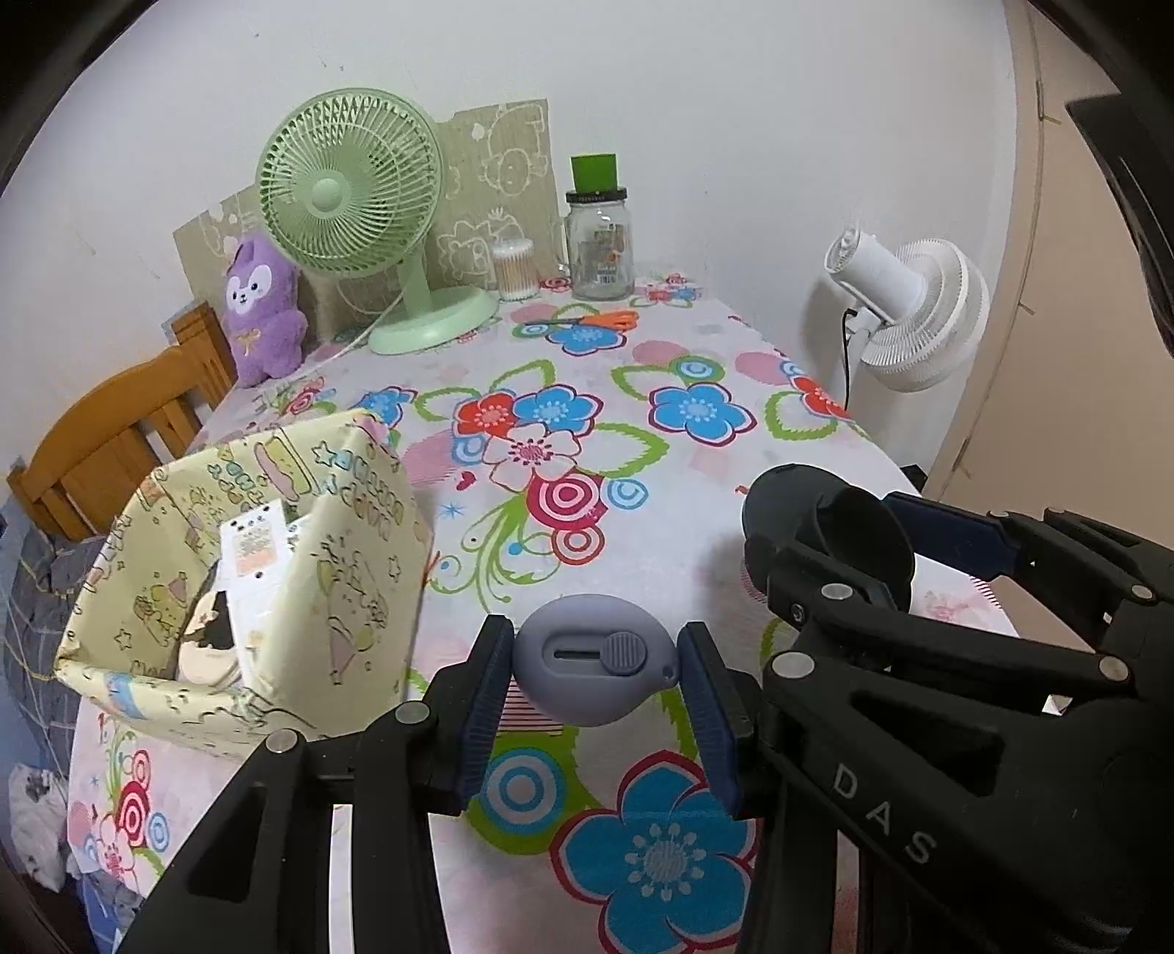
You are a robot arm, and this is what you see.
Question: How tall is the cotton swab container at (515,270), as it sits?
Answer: It stands 7 cm high.

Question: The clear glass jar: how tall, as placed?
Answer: Its top is 13 cm up.

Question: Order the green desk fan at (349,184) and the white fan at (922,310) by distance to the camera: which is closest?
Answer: the green desk fan

